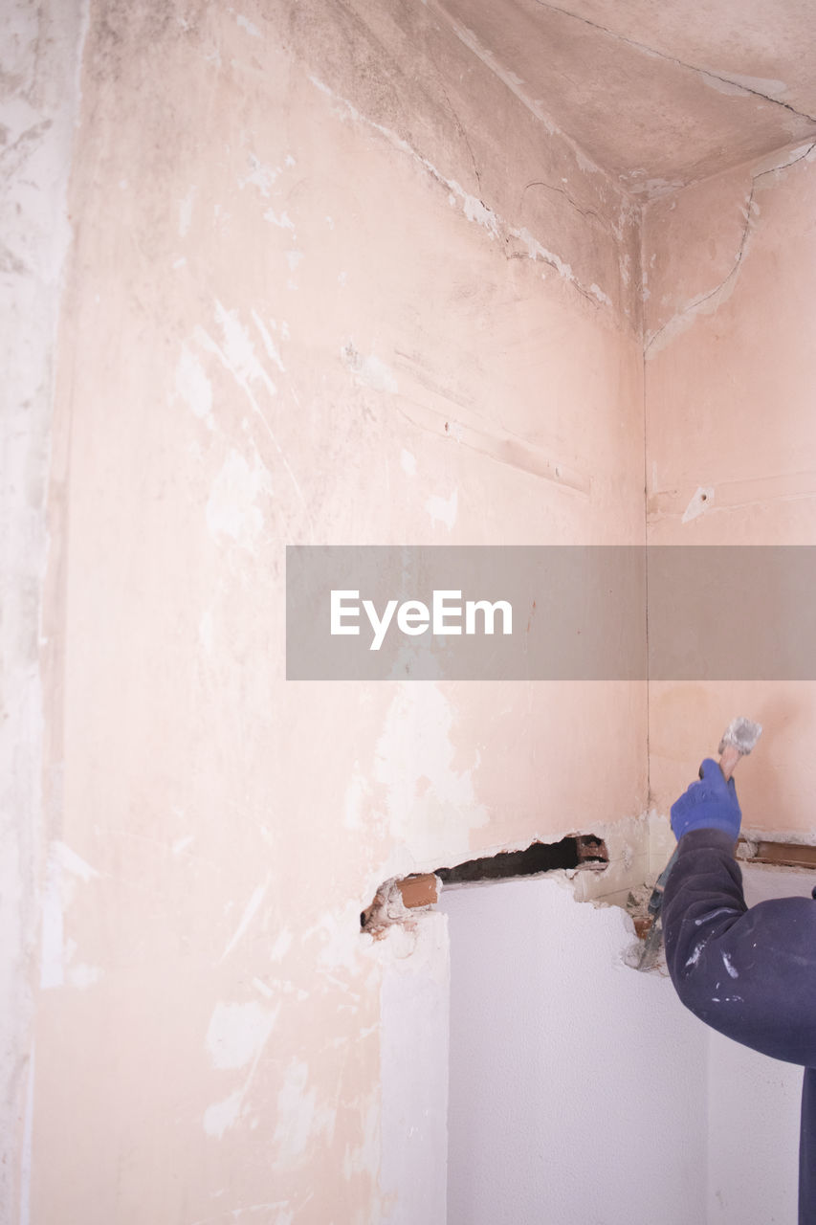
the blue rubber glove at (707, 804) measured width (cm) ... 9
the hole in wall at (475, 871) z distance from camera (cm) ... 171
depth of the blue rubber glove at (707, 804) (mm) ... 1539
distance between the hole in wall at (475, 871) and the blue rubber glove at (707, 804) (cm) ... 38
